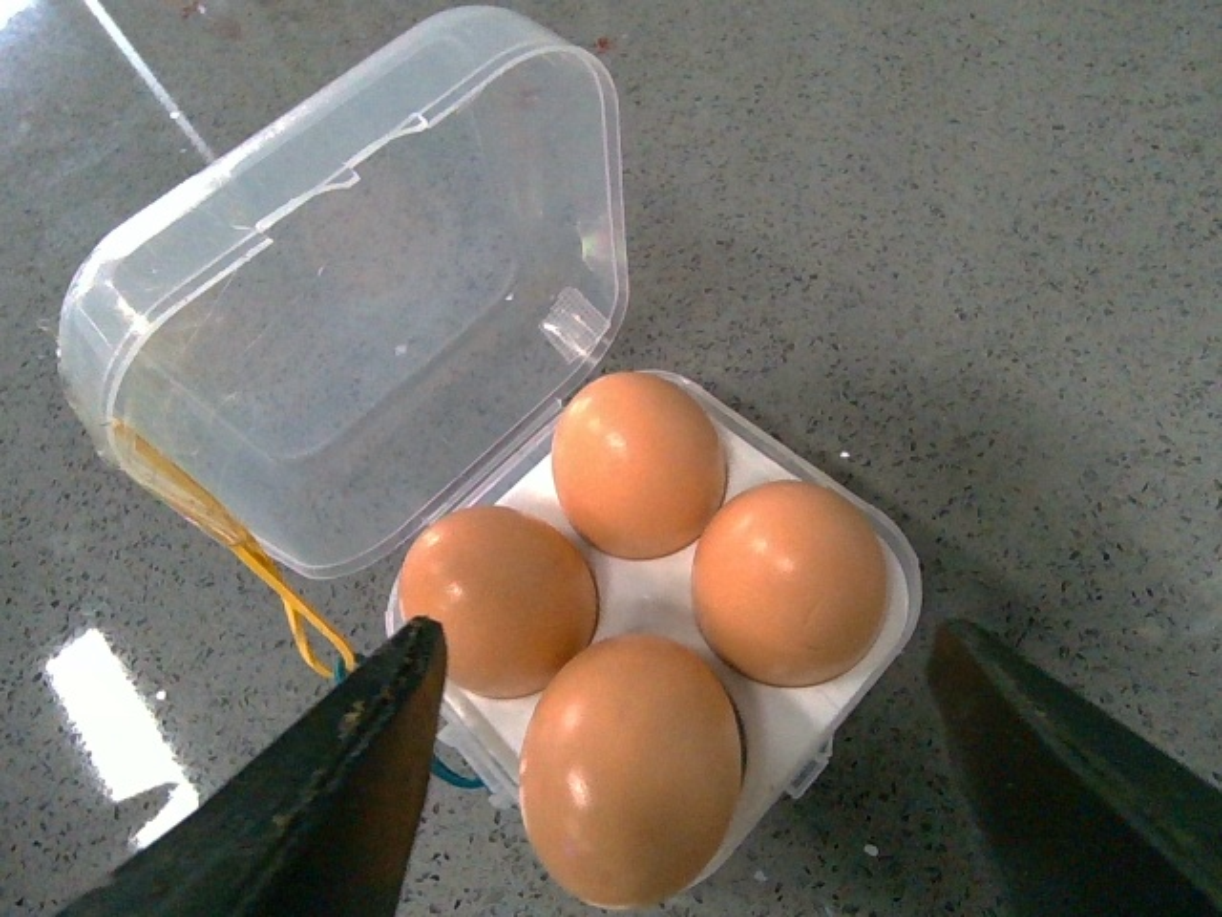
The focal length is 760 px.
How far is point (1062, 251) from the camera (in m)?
0.24
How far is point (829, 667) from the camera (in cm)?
15.2
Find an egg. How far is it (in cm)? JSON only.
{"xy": [631, 778], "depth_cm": 12.7}
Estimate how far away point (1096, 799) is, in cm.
6.8
